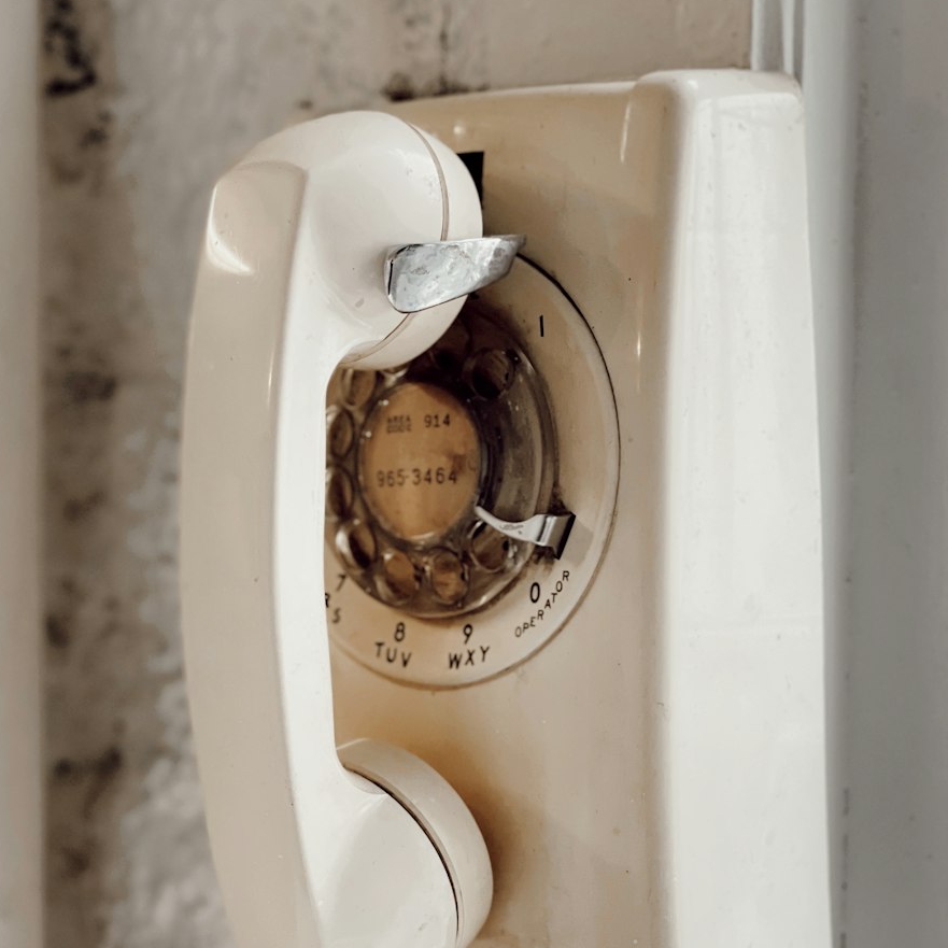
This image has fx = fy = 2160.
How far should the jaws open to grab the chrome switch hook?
1.2 centimetres.
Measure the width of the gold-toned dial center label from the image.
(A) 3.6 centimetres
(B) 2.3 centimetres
A
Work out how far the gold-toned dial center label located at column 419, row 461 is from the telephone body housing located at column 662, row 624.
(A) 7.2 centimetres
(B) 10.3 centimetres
A
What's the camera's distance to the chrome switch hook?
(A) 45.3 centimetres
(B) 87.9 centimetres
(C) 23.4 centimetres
A
